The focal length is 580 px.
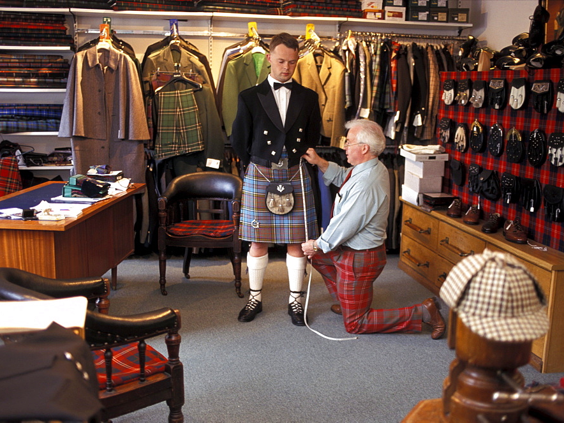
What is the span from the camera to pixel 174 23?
4.97 metres

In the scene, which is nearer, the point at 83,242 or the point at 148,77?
the point at 83,242

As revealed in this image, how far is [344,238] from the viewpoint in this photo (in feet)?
10.9

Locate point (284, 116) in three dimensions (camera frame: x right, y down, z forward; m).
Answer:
(0.01, -0.58, 3.54)

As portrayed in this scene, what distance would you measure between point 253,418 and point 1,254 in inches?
59.4

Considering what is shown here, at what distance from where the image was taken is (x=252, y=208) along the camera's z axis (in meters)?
3.59

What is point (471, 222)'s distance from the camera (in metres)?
3.74

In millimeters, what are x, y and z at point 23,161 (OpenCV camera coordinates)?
(-2179, -420, 4892)

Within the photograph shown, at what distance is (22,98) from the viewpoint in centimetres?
516

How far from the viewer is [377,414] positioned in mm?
2575

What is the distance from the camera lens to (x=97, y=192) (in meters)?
3.59

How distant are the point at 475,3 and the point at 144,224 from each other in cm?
382

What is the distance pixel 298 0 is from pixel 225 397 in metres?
3.67

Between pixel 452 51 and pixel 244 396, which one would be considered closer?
pixel 244 396

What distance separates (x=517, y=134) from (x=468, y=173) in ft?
2.26

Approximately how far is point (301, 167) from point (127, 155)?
74.8 inches

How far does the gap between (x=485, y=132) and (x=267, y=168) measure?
4.94 feet

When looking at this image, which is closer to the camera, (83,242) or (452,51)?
(83,242)

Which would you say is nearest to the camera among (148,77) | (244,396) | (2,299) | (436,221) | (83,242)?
(2,299)

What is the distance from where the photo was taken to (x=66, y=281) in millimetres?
2212

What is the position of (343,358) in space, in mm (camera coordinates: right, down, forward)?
(335, 799, 3140)

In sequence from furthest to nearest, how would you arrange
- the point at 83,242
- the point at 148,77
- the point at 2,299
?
the point at 148,77
the point at 83,242
the point at 2,299

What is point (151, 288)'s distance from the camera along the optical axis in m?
4.29
